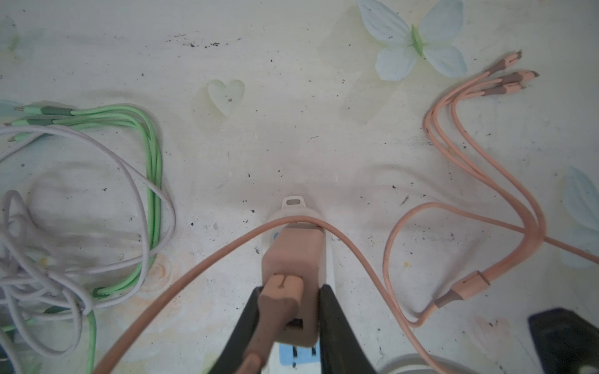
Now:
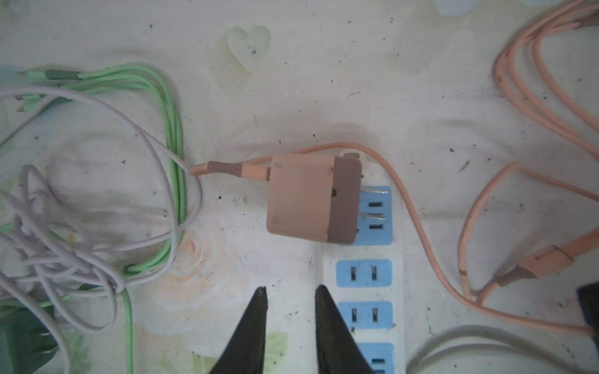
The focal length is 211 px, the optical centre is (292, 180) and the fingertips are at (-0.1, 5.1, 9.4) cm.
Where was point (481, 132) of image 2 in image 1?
[417, 173]
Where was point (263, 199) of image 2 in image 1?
[232, 227]
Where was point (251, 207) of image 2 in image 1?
[221, 233]
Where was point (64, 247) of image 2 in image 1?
[38, 268]
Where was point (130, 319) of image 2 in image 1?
[93, 344]
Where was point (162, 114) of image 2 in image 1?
[145, 148]
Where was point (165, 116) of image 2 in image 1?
[148, 150]
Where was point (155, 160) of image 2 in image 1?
[133, 189]
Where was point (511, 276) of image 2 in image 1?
[446, 298]
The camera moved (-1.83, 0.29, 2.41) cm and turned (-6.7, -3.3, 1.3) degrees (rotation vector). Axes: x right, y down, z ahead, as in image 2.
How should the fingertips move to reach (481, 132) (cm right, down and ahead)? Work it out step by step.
Match in image 1: (417, 173)
Lens distortion: small
Corrected for the turn = (417, 173) rotated by (6.7, 3.3, -1.3) degrees = (435, 144)
Parallax in x = 435 - 481 = -46 px
Pixels from centre = 435 - 292 = 143 px
Depth = (focal length · move right - pixels from centre · move ahead) / parallax = (211 · (-1.83) - 143 · 2.41) / (-46) = (-386.13 - 344.63) / (-46) = -730.76 / (-46) = 15.9 cm
Right of the camera ≈ 14.4 cm
Down from the camera ≈ -3.3 cm
Offset = (right, down, depth) - fingertips = (14.4, -3.3, 15.9) - (-0.1, 5.1, 9.4) = (14.5, -8.4, 6.5) cm
Would the fingertips close on that exact spot? no
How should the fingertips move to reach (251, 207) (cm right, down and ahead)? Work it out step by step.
Match in image 1: (221, 233)
Lens distortion: small, but non-square pixels can throw off triangulation
Estimated depth ≈ 16.0 cm
Right of the camera = (x - centre x) · depth / focal length = (251 - 292) · 16.0 / 211 = -3.1 cm
Down from the camera = (y - centre y) · depth / focal length = (207 - 180) · 16.0 / 211 = 2.0 cm
Offset = (right, down, depth) - fingertips = (-3.1, 2.0, 16.0) - (-0.1, 5.1, 9.4) = (-3.0, -3.1, 6.6) cm
Would the fingertips close on that exact spot? no
